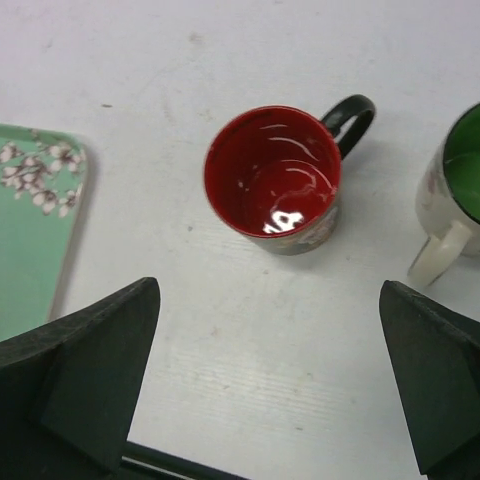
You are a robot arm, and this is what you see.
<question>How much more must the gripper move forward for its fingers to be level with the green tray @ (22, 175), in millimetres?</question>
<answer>268</answer>
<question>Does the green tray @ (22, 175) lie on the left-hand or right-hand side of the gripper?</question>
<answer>left</answer>
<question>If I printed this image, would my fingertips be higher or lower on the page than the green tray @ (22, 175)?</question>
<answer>lower</answer>
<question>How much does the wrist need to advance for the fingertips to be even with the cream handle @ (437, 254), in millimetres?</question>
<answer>91</answer>
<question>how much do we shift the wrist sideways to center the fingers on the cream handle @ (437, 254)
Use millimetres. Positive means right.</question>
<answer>+118</answer>
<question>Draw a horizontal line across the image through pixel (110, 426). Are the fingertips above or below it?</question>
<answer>above</answer>
